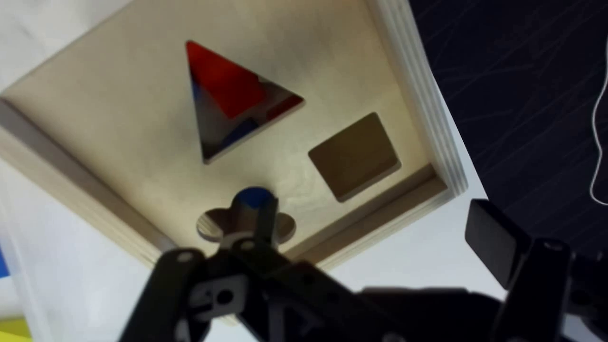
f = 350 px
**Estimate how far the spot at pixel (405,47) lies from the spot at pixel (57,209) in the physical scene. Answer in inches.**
about 10.7 inches

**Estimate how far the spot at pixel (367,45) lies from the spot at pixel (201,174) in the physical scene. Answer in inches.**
about 3.2 inches

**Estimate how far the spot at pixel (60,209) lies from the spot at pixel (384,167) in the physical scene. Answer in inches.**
about 9.7 inches

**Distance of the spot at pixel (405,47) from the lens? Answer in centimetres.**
about 13.0 centimetres

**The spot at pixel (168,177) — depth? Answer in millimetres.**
about 138 millimetres

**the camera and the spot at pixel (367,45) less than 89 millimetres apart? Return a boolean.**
false

